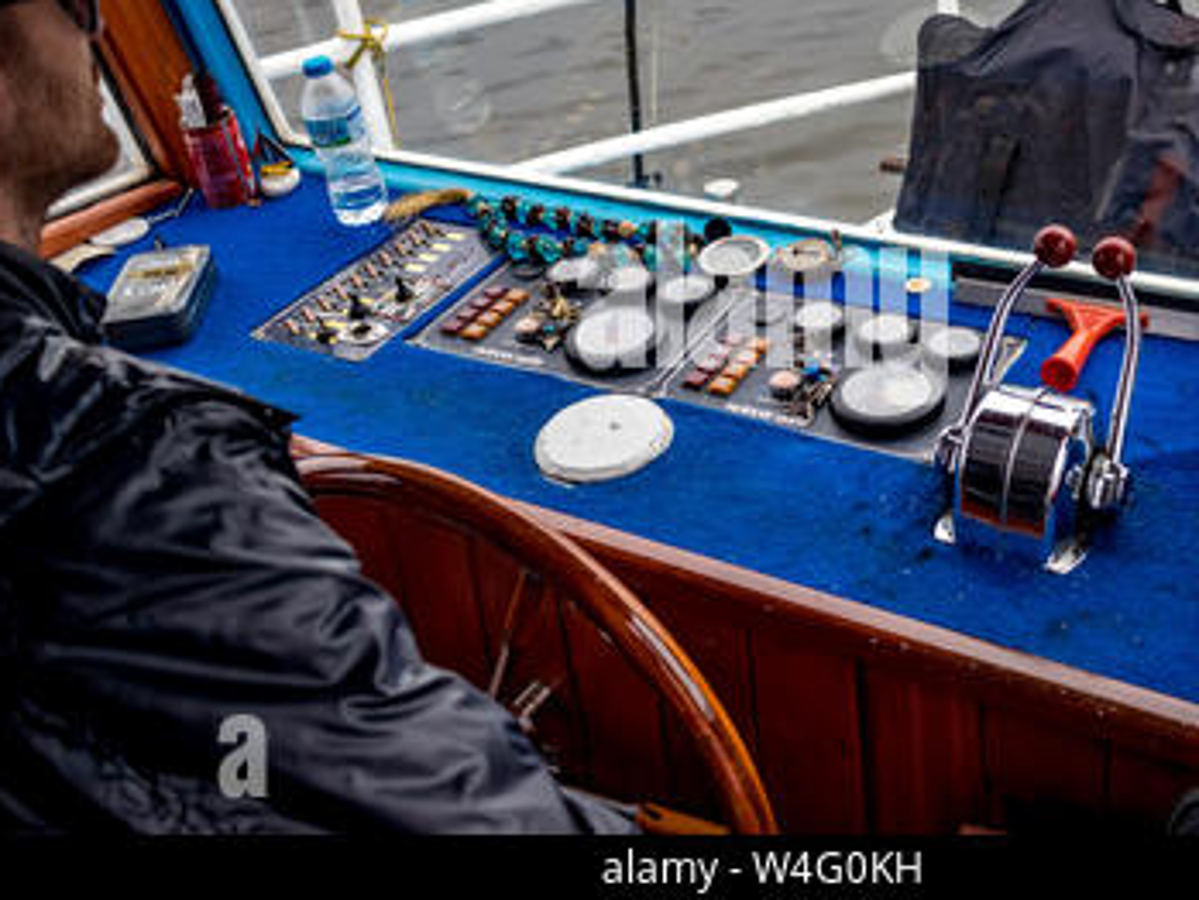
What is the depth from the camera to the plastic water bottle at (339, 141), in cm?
199.6
